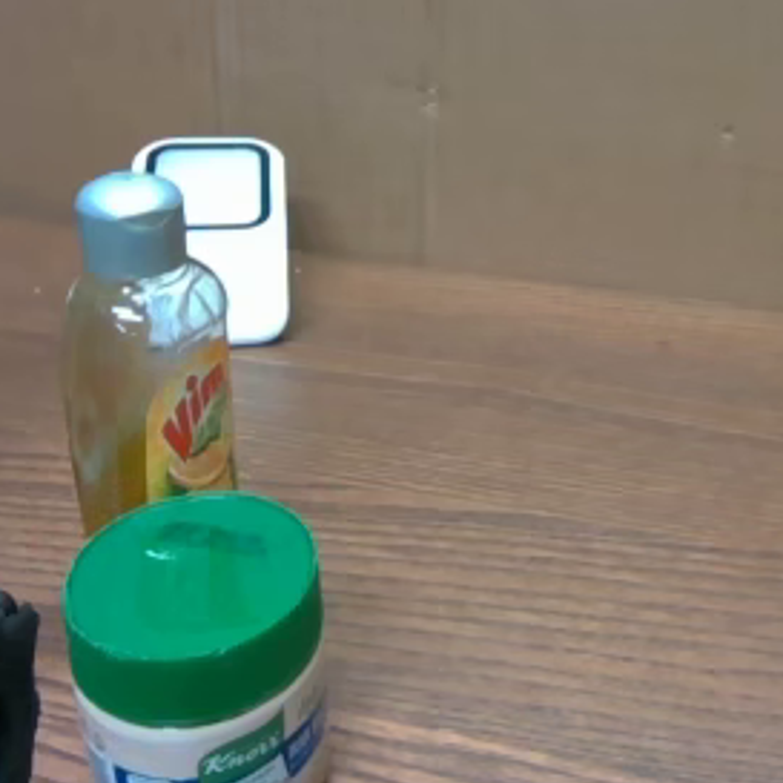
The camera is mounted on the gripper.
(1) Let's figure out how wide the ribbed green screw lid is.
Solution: about 0.062 metres
